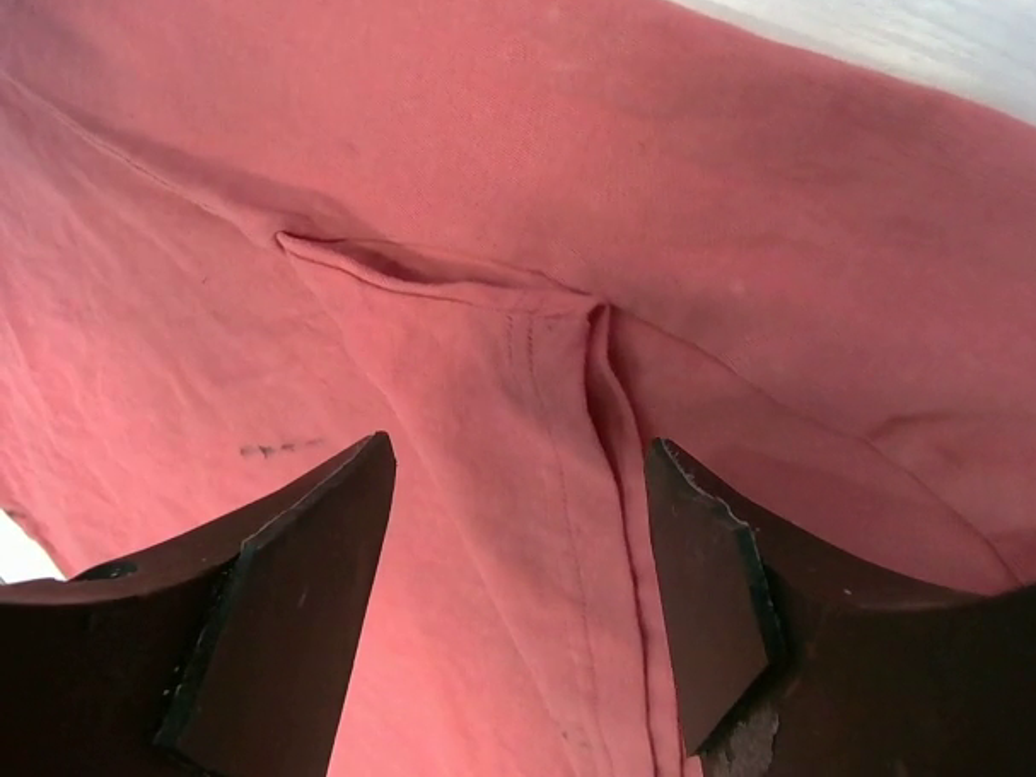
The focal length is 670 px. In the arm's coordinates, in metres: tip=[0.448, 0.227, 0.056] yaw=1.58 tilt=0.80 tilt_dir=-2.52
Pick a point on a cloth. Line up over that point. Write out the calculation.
Cloth: at (514, 214)
Spot straight below the gripper: (577, 418)
Error right in the image ≈ -0.017 m
Error up in the image ≈ 0.051 m
Image right, in the arm's axes = (cos(yaw), sin(yaw)) = (cos(1.58), sin(1.58)) = (-0.009, 1.000)
Image up, in the arm's axes = (-sin(yaw), cos(yaw)) = (-1.000, -0.009)
Move = error right · image right + error up · image up = -0.017 · (-0.009, 1.000) + 0.051 · (-1.000, -0.009) = (-0.051, -0.017) m
New position = tip + move = (0.448, 0.227) + (-0.051, -0.017) = (0.397, 0.210) m
Distance to move = √((-0.051)² + (-0.017)²) = 0.054 m
Lined up to begin with (within 0.02 m)? 0.054 ≥ 0.02, so no
